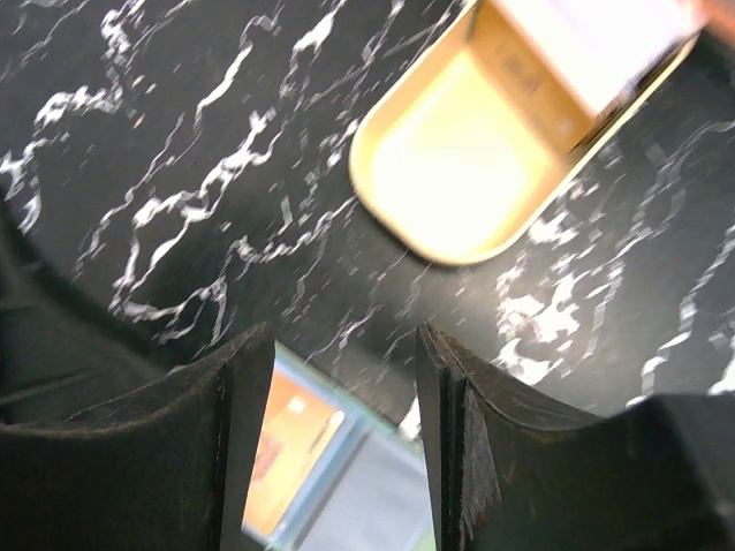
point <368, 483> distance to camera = 10 inches
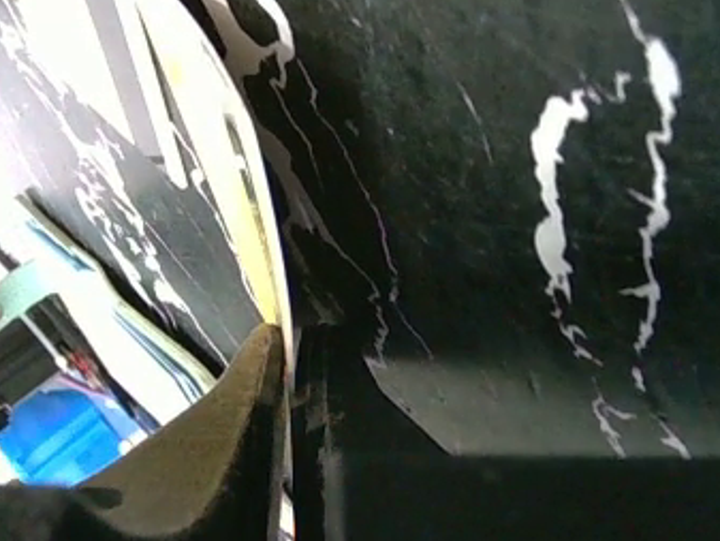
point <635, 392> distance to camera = 4 inches
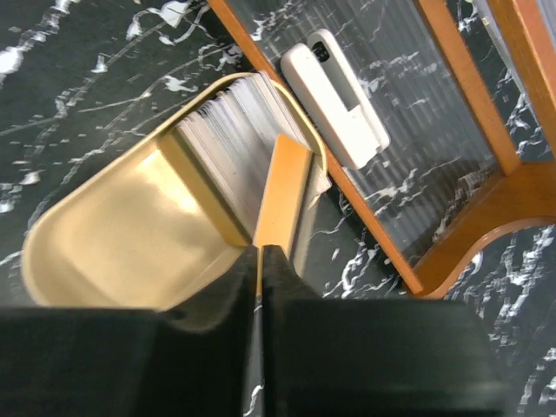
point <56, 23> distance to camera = 8 inches
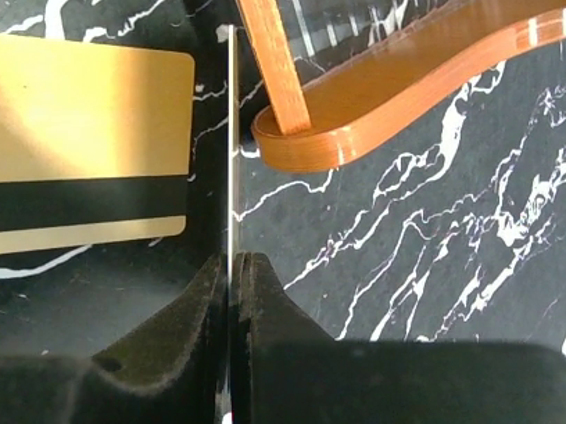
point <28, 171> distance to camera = 5 inches
